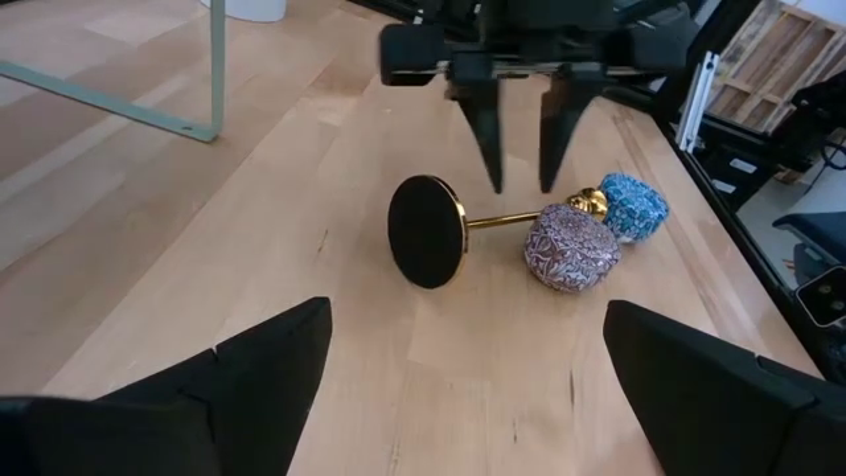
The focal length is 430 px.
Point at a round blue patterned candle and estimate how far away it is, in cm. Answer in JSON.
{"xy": [639, 209], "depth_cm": 36.4}
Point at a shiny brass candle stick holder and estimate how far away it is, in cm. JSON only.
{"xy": [430, 225], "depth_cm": 24.5}
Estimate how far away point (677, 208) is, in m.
0.487
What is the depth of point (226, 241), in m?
0.249
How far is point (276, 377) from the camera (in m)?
0.078
